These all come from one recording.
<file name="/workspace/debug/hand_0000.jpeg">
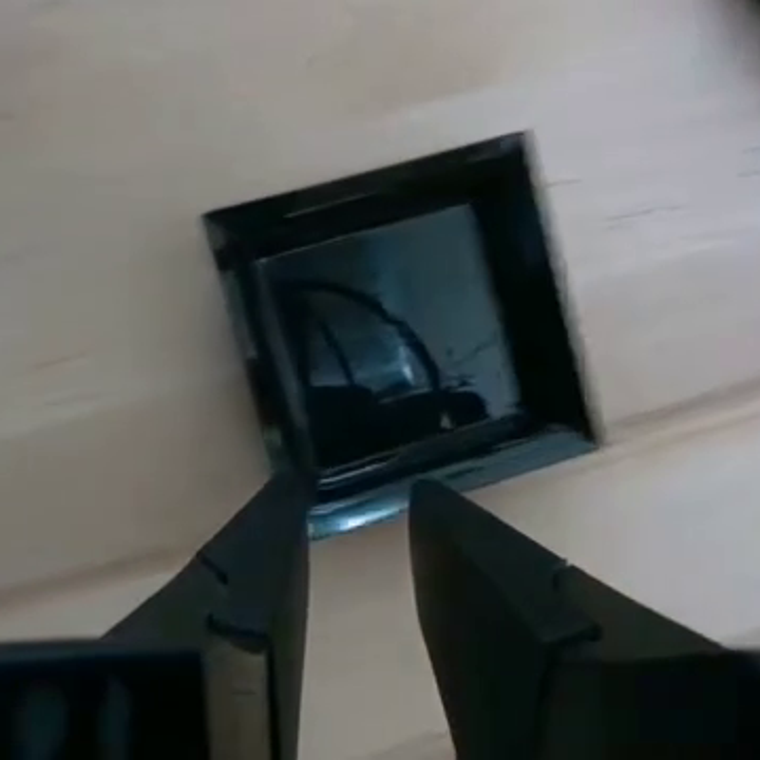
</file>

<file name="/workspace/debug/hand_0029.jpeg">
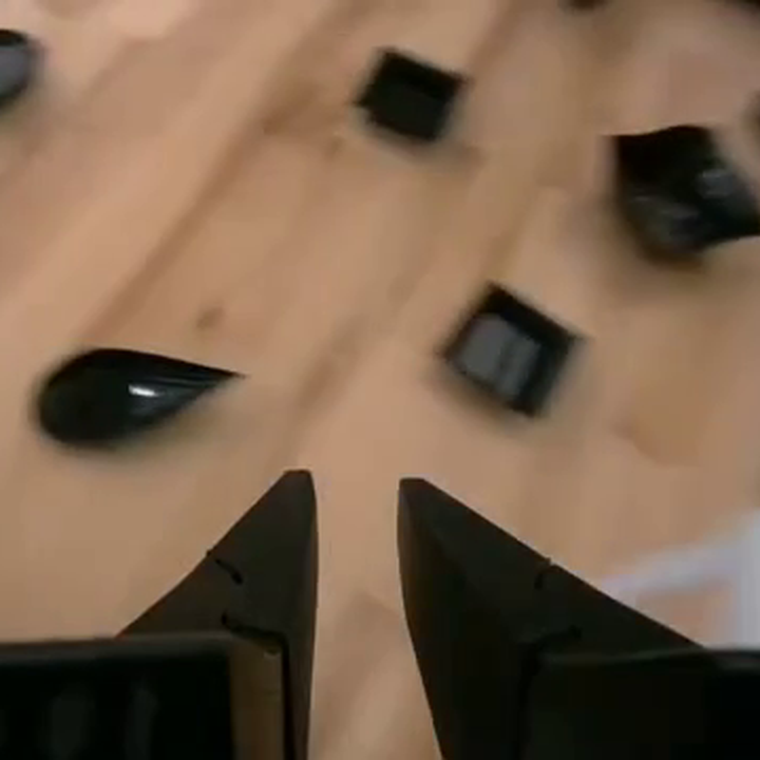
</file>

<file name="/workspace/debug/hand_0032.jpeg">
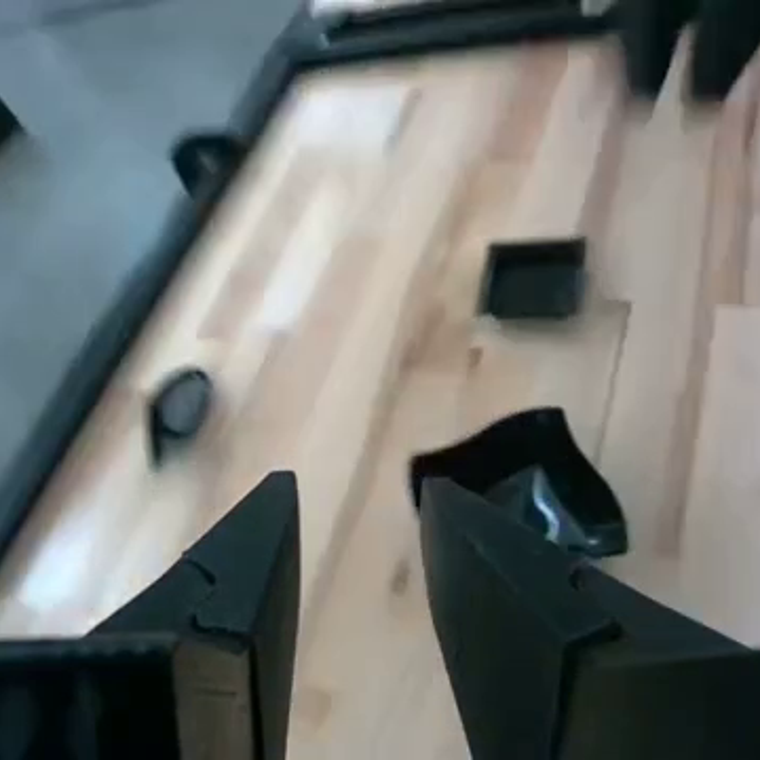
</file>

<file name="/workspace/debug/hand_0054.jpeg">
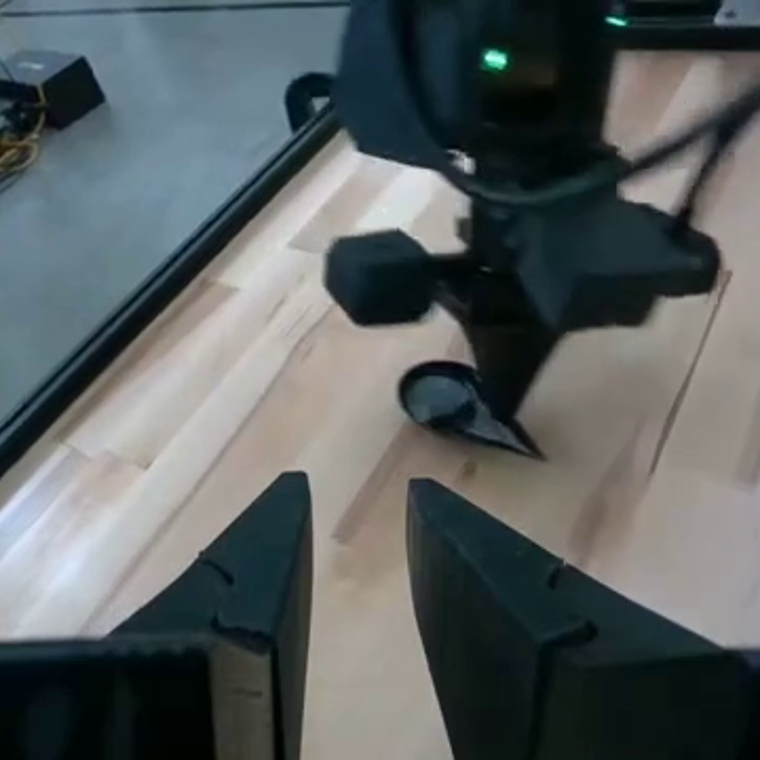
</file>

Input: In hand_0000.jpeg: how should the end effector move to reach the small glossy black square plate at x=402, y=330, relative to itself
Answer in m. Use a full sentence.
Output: In the end effector's own frame, reaching the small glossy black square plate at x=402, y=330 takes a move of 0.010 m to the right, 0.019 m up and 0.038 m forward.
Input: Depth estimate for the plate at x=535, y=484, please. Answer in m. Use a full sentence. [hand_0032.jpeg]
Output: Judging by eye, the plate at x=535, y=484 is 0.339 m from the camera.
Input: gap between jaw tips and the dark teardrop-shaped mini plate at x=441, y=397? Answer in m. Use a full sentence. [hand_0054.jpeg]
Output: The gap between the jaw tips and the dark teardrop-shaped mini plate at x=441, y=397 is about 0.290 m.
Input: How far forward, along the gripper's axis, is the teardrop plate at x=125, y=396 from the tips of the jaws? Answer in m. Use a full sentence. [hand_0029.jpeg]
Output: The along-axis distance from the fingertips to the teardrop plate at x=125, y=396 works out to 0.198 m.
